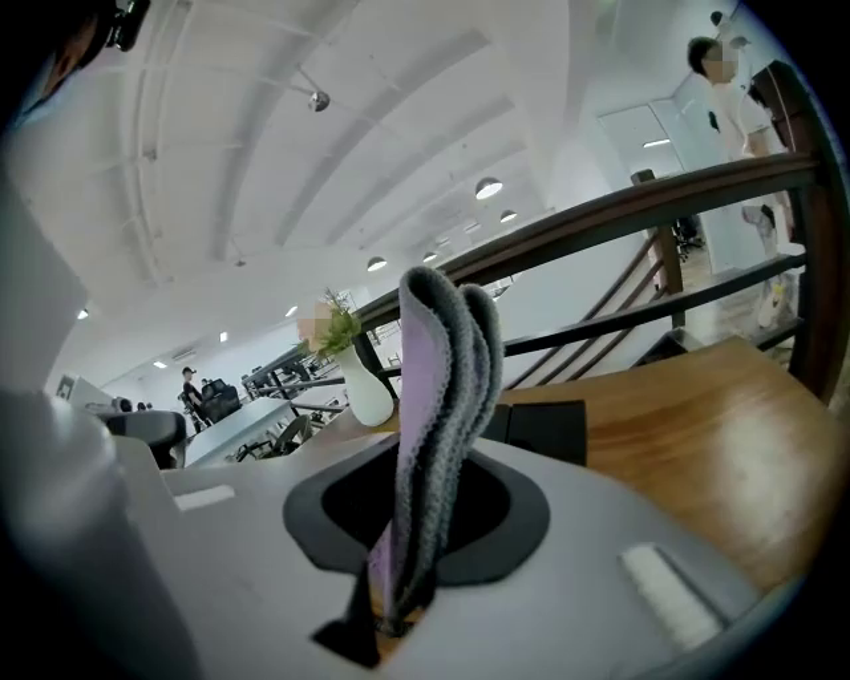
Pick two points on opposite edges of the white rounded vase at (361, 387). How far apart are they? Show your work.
Real size ≈ 8.7 cm
Opposite edges: (348, 396), (377, 377)
Size in pixels = √((377 - 348)² + (396 - 377)²) = 35 px
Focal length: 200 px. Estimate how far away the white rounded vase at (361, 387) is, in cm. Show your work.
Distance from the camera = focal length × real size / size in pixels = 200 × 8.7 / 35 = 49.7 cm
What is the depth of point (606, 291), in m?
1.268
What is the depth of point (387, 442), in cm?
8.7
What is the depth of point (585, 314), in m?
1.392
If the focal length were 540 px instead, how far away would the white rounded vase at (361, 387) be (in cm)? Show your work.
Distance from the camera = focal length × real size / size in pixels = 540 × 8.7 / 35 = 134.2 cm
